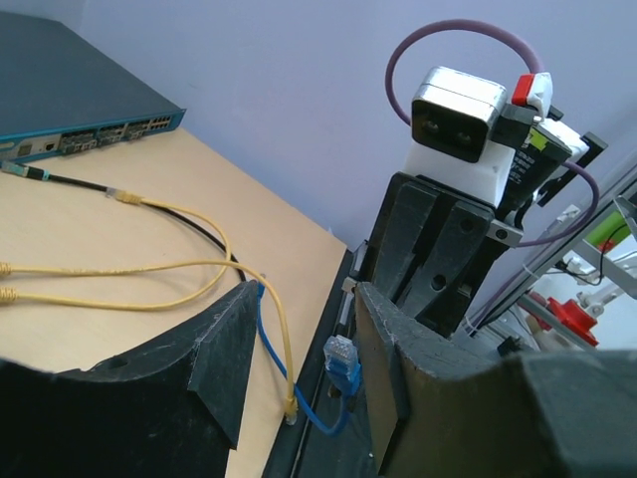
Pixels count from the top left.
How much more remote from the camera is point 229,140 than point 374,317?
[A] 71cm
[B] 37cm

[A] 71cm

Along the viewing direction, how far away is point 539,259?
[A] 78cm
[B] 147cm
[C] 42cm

[A] 78cm

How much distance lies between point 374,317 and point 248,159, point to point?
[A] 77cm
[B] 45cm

[A] 77cm

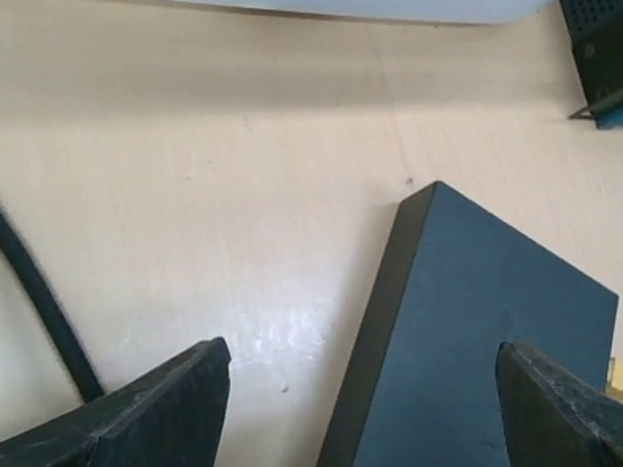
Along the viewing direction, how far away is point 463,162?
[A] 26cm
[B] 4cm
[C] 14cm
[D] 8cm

[A] 26cm

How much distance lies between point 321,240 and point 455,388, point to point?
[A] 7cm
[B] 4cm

[A] 7cm

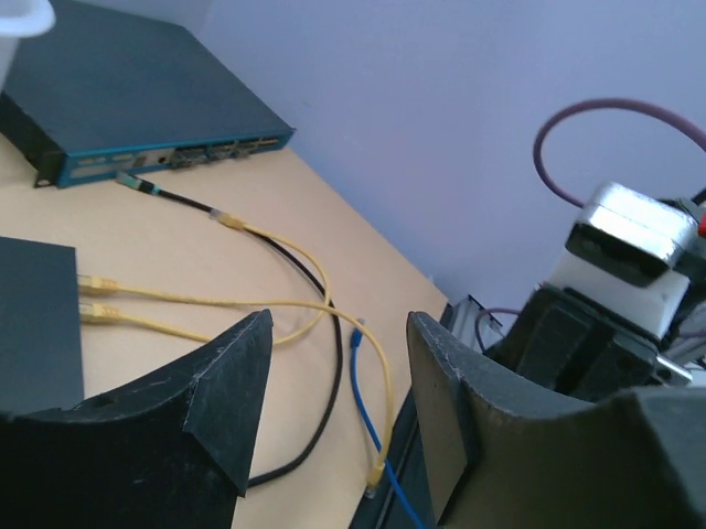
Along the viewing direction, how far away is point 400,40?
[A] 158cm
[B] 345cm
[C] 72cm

[C] 72cm

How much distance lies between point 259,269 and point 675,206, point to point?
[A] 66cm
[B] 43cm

[B] 43cm

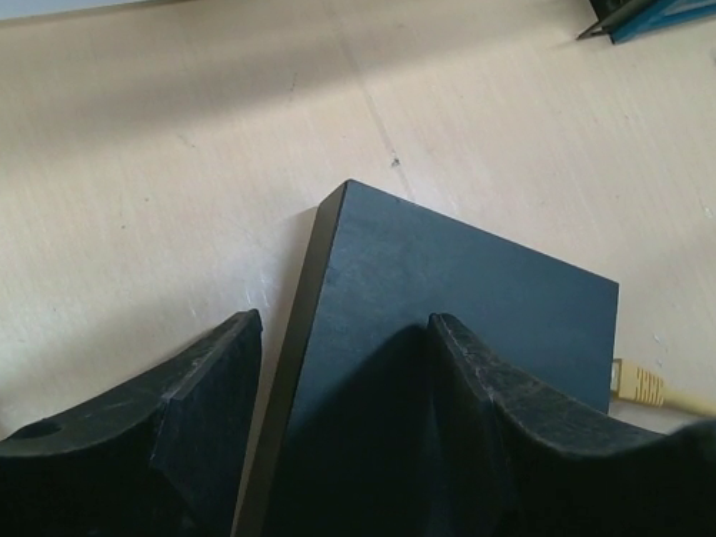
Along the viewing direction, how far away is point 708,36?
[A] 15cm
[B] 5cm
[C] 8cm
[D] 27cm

[D] 27cm

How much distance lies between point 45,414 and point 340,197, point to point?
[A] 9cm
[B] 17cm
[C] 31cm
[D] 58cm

[A] 9cm

